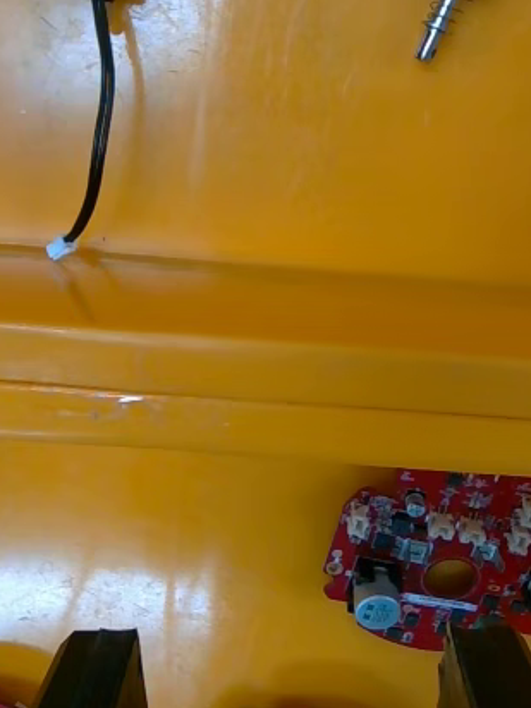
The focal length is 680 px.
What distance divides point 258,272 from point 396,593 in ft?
0.386

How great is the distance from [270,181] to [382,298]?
0.167 ft

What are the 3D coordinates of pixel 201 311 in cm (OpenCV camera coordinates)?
(-1.6, -1.1, 17.5)

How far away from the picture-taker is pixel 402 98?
0.200 m

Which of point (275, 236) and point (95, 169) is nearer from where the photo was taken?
point (95, 169)

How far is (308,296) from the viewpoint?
0.194 metres

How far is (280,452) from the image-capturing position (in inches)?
6.53

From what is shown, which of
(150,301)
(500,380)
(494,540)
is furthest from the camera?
(494,540)

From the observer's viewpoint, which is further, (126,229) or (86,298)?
(126,229)

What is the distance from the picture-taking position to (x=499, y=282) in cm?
21.6

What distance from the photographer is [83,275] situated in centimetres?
19.5

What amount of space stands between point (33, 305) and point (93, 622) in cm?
14.5

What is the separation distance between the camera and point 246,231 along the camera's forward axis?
213 millimetres

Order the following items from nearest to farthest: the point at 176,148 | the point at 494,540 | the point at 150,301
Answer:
the point at 150,301 → the point at 176,148 → the point at 494,540

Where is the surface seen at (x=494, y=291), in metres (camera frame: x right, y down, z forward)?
(0.074, -0.020, 0.214)

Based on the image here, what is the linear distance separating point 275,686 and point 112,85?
22.6cm

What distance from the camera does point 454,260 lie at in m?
0.214

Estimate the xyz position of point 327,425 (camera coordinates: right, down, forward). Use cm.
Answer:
(1.5, 1.7, 16.4)

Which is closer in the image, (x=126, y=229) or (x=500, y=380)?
(x=500, y=380)

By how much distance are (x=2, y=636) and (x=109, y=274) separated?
0.506ft

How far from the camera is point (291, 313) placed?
0.178 meters

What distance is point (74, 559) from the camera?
251 millimetres

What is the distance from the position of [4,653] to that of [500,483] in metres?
0.196
